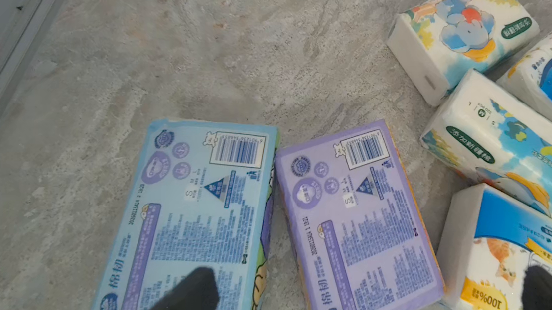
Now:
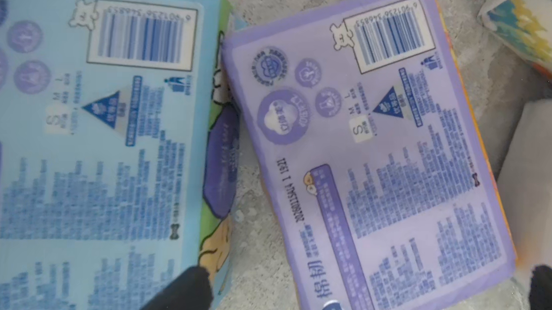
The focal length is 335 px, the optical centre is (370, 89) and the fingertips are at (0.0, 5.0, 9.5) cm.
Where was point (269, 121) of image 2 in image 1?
[299, 195]
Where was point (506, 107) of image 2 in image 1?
[442, 197]
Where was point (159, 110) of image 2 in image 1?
[242, 189]
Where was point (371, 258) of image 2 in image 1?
[355, 279]
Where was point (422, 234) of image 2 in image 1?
[385, 264]
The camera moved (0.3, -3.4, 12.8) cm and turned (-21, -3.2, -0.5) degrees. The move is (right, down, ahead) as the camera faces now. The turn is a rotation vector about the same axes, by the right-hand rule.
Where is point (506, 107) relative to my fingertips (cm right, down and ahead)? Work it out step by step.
Same point in image 1: (442, 197)
Lens distortion: small
Corrected for the turn = (442, 197) rotated by (21, 3.2, 0.5) degrees = (458, 72)
Disparity in x = 458 - 506 = -48 px
Pixels from centre = 458 - 370 = 88 px
Depth = (focal length · move right - pixels from centre · move ahead) / disparity = (335 · 0.3 - 88 · 12.8) / (-48) = (100.5 - 1126.4) / (-48) = -1025.9 / (-48) = 21.4 cm
Right of the camera ≈ 8.7 cm
Down from the camera ≈ 1.0 cm
Offset = (right, down, depth) - fingertips = (8.7, 1.0, 21.4) - (0.0, 5.0, 9.5) = (8.7, -4.0, 11.9) cm
Is that point where the fingertips would close? no
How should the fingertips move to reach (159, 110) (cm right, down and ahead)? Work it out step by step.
Same point in image 1: (242, 189)
Lens distortion: small
Corrected for the turn = (242, 189) rotated by (21, 3.2, 0.5) degrees = (267, 62)
Disparity in x = 267 - 159 = 108 px
Pixels from centre = 267 - 370 = -103 px
Depth = (focal length · move right - pixels from centre · move ahead) / disparity = (335 · 0.3 - (-103) · 12.8) / 108 = (100.5 - (-1318.4)) / 108 = 1418.9 / 108 = 13.1 cm
Right of the camera = (x - centre x) · depth / focal length = (159 - 370) · 13.1 / 335 = -8.3 cm
Down from the camera = (y - centre y) · depth / focal length = (110 - 89) · 13.1 / 335 = 0.8 cm
Offset = (right, down, depth) - fingertips = (-8.3, 0.8, 13.1) - (0.0, 5.0, 9.5) = (-8.3, -4.2, 3.6) cm
Is that point where the fingertips would close? no
